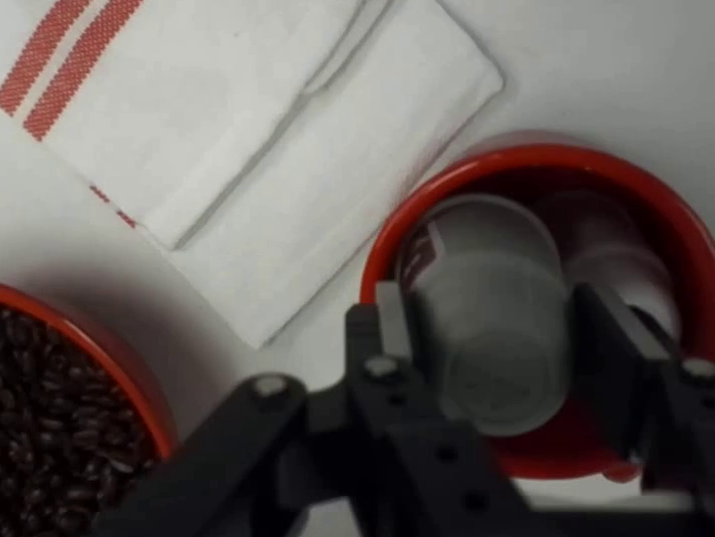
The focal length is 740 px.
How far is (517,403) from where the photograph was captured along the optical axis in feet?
0.506

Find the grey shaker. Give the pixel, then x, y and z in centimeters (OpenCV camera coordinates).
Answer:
[485, 252], at (2.9, -0.4, 16.4)

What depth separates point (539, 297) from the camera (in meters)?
0.155

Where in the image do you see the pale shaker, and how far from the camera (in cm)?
(632, 274), 18.8 cm

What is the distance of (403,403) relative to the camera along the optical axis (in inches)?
4.64

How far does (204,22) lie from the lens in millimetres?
256

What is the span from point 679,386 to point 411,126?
15.0 centimetres

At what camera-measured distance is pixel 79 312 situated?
0.922 feet

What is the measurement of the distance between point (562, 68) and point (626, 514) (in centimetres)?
18.1

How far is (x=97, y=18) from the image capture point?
26.2 cm

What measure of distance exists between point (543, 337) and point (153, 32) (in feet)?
0.606

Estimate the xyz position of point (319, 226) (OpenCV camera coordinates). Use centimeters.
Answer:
(-1.4, -1.6, 27.0)

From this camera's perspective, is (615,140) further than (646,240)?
Yes

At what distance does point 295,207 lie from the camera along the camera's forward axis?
0.270m

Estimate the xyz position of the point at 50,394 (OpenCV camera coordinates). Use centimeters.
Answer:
(-12.7, 5.2, 30.5)

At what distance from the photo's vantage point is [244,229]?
27.7 centimetres

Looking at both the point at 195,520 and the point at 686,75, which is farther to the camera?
the point at 686,75

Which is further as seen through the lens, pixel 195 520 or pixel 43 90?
pixel 43 90

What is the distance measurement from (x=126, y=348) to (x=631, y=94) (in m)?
0.203
